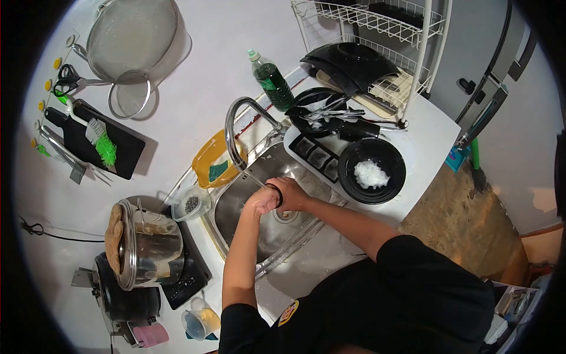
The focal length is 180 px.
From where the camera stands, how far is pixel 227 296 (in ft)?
0.96

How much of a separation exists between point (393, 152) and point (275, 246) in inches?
20.46

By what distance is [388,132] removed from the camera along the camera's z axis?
1.544ft

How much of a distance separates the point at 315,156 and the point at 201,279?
0.53 m

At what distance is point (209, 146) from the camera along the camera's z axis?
59.2cm

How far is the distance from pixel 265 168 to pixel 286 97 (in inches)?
11.22

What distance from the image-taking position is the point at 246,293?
1.008 feet

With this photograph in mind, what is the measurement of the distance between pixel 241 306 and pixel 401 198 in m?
0.46

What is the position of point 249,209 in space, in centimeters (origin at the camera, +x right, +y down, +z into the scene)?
(-10.7, 9.2, 45.3)

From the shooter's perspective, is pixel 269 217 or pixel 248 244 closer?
pixel 248 244

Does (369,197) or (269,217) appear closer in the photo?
(369,197)

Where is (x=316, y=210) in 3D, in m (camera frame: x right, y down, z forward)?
(0.064, 0.092, 0.448)

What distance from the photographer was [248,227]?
1.386 ft

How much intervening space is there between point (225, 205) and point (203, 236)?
19.5 centimetres

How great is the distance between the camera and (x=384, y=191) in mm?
402

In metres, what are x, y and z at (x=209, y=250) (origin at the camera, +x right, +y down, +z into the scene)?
(-0.284, 0.267, 0.544)

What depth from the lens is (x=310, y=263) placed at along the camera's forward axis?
0.44 meters

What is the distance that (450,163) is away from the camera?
106.9cm

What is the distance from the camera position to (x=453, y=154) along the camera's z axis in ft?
3.44

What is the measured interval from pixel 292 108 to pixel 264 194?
268 mm
